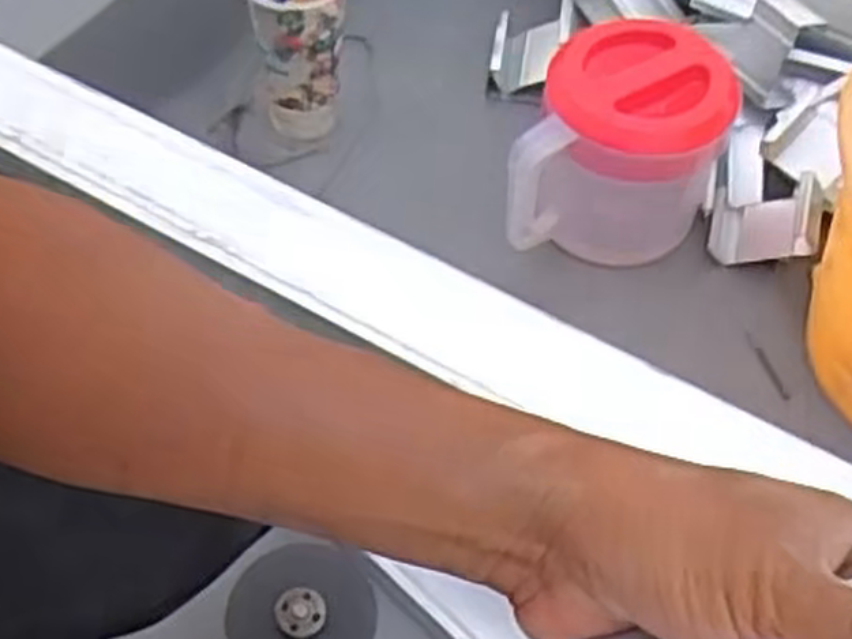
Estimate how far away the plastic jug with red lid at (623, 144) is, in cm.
84.6
